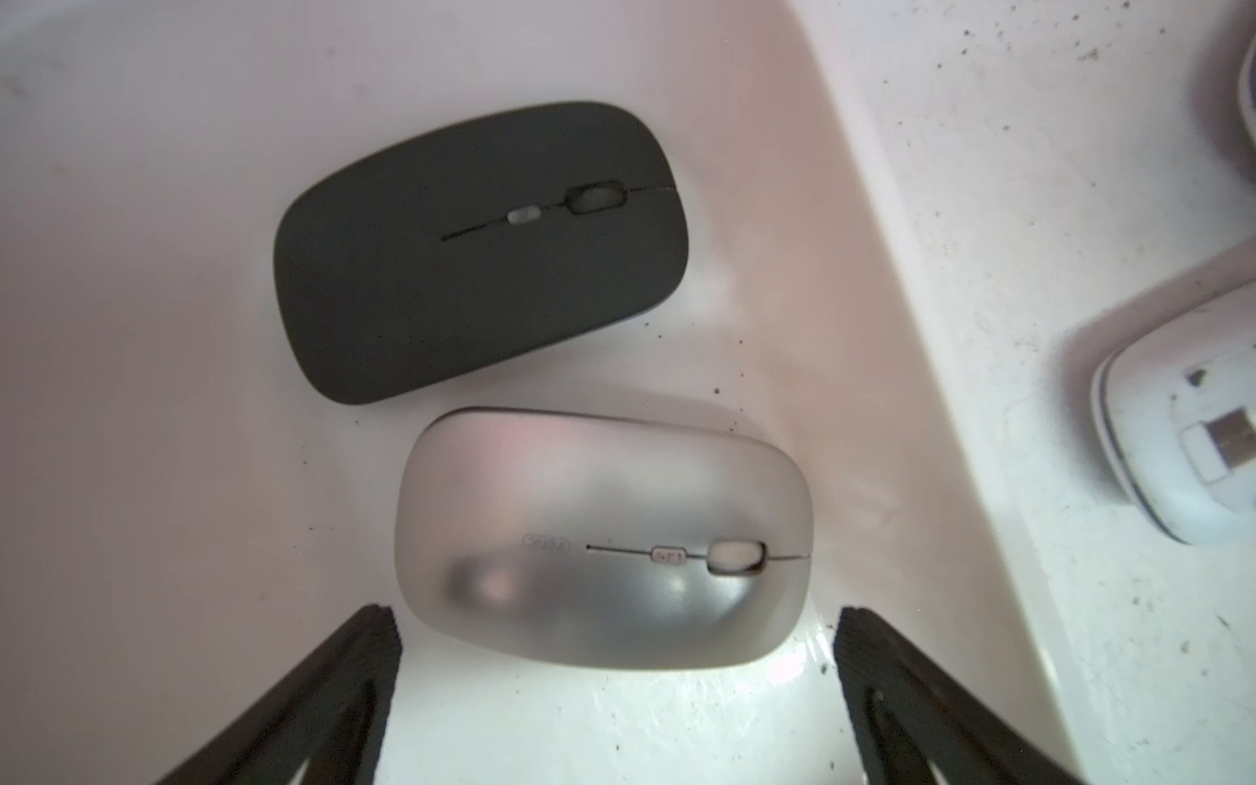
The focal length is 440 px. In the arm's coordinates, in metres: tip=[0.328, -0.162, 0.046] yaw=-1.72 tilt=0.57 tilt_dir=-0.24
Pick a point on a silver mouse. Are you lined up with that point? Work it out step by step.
Silver mouse: pixel (604, 543)
Spot straight below the gripper: (628, 614)
Error right in the image ≈ -0.005 m
Error up in the image ≈ 0.015 m
Image right, in the arm's axes = (cos(yaw), sin(yaw)) = (cos(-1.72), sin(-1.72)) = (-0.149, -0.989)
Image up, in the arm's axes = (-sin(yaw), cos(yaw)) = (0.989, -0.149)
Move = error right × image right + error up × image up = -0.005 × (-0.149, -0.989) + 0.015 × (0.989, -0.149) = (0.016, 0.003) m
Target = tip + move = (0.328, -0.162) + (0.016, 0.003) = (0.344, -0.159) m
Distance to move = √(0.016² + 0.003²) = 0.016 m
Lined up (within 0.02 m)? 0.016 < 0.02, so yes
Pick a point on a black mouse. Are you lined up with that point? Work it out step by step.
Black mouse: pixel (504, 233)
Spot straight below the gripper: (628, 614)
Error right in the image ≈ -0.031 m
Error up in the image ≈ 0.087 m
Image right, in the arm's axes = (cos(yaw), sin(yaw)) = (cos(-1.72), sin(-1.72)) = (-0.149, -0.989)
Image up, in the arm's axes = (-sin(yaw), cos(yaw)) = (0.989, -0.149)
Move = error right × image right + error up × image up = -0.031 × (-0.149, -0.989) + 0.087 × (0.989, -0.149) = (0.091, 0.018) m
Target = tip + move = (0.328, -0.162) + (0.091, 0.018) = (0.419, -0.144) m
Distance to move = √(0.091² + 0.018²) = 0.093 m
Lined up (within 0.02 m)? 0.093 ≥ 0.02, so no
